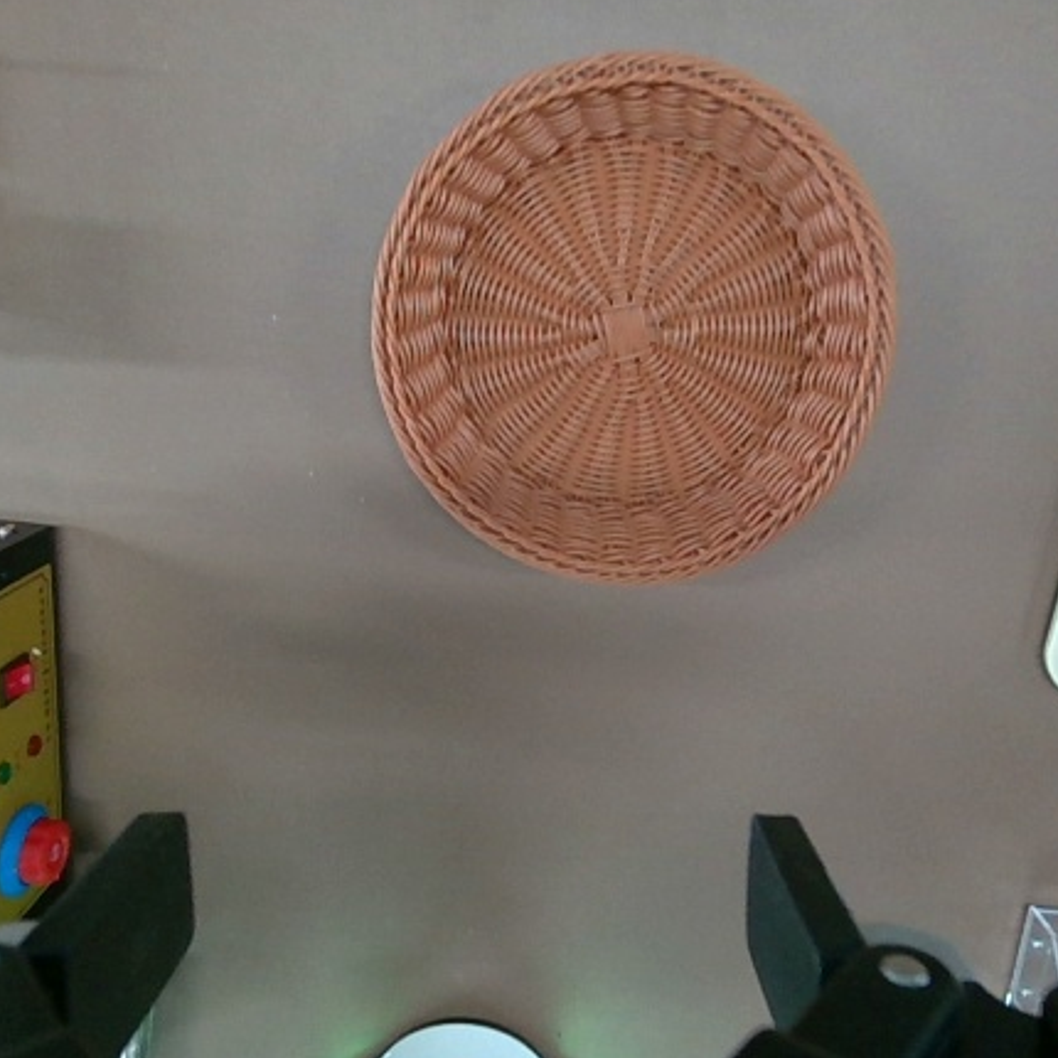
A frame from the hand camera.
Question: Please work out how wide the basket is. Reply in plain English.
Answer: The span of the basket from edge to edge is 29.0 cm.

Question: the depth at the basket? Reply in plain English.
Answer: The distance from the camera to the basket is 57.8 cm.

